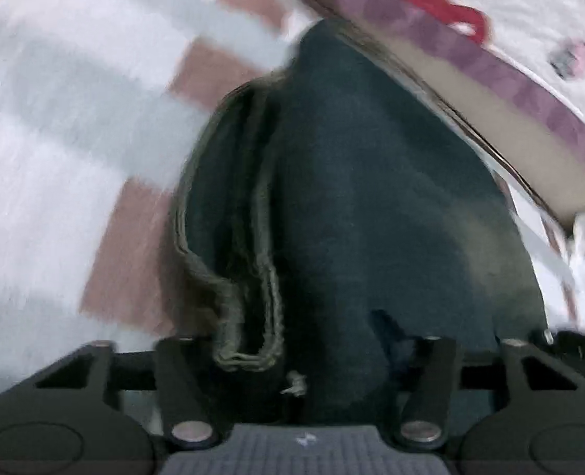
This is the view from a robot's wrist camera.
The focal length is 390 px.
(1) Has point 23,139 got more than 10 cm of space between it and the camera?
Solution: Yes
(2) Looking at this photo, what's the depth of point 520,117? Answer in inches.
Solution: 18.5 in
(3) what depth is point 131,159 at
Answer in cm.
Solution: 18.8 cm
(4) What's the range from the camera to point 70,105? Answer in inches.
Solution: 7.0 in
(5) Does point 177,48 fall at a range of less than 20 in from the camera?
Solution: Yes
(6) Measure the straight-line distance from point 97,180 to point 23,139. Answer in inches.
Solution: 1.8 in
